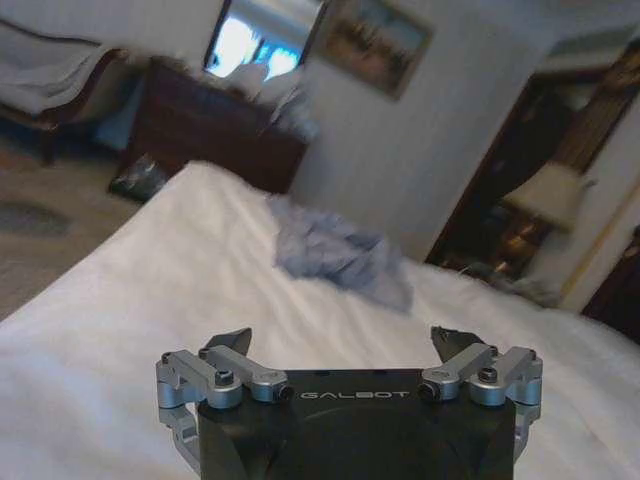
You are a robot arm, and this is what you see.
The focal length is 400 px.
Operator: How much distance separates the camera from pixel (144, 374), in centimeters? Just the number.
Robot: 43.8
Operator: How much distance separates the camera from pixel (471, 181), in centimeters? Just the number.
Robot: 362.7
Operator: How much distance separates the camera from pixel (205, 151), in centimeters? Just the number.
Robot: 277.8
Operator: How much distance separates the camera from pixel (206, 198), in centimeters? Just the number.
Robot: 113.3
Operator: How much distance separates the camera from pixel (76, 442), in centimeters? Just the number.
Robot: 33.9
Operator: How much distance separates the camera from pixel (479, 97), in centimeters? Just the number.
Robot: 343.5
